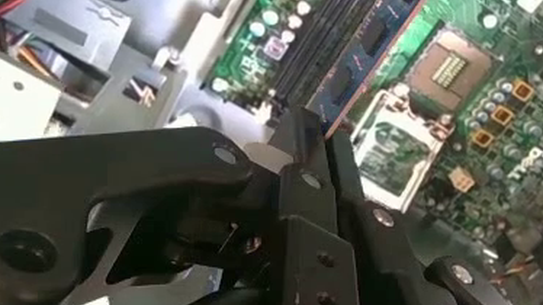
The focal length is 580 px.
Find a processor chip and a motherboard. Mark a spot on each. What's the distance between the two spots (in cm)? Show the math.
Processor chip: at (453, 67), depth ≈ 34.1 cm
Motherboard: at (507, 90), depth ≈ 34.1 cm
Offset across the image ≈ 3.5 cm
Depth offset = 34.1 − 34.1 = 0.0 cm
Distance = √(offset across the image² + depth offset²) = √(3.5² + 0.0²) = 3.5 cm
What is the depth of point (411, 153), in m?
0.37
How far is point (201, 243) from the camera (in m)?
0.11
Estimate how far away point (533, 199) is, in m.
0.39
